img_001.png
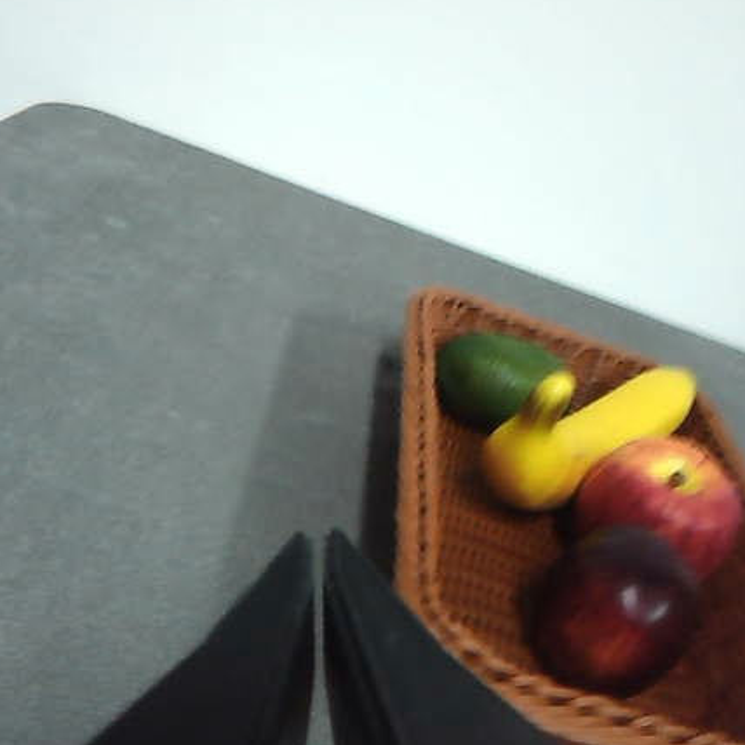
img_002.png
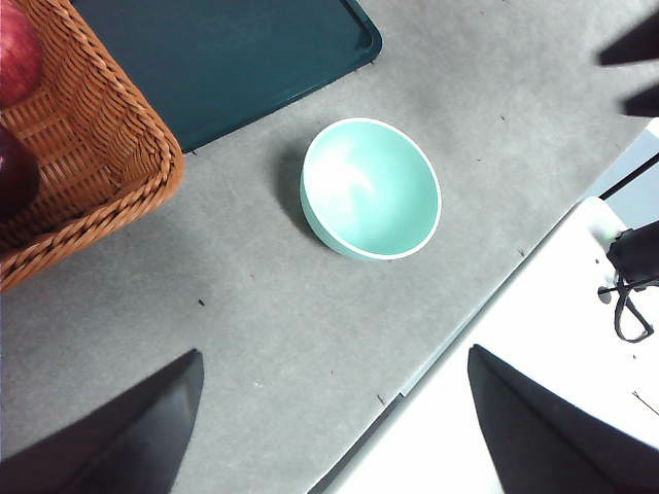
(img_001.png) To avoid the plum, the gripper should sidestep left.
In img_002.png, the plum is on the left.
